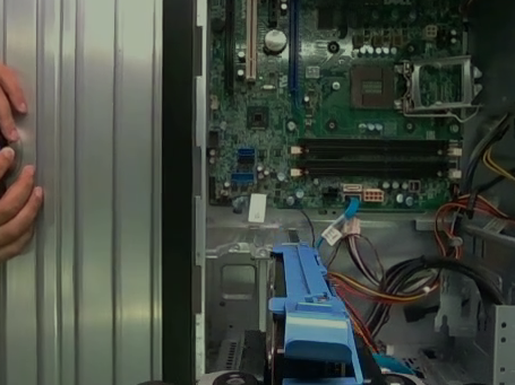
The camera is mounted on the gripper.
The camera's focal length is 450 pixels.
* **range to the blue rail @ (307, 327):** 4.8 inches
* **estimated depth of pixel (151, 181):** 18.0 inches
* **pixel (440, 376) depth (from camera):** 15.4 inches
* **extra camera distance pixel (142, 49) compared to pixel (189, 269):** 6.5 inches
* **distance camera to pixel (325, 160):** 16.8 inches
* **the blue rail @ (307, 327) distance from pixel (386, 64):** 14.1 inches
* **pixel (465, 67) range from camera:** 15.7 inches
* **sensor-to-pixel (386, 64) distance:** 16.6 inches
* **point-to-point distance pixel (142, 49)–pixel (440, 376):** 16.4 inches
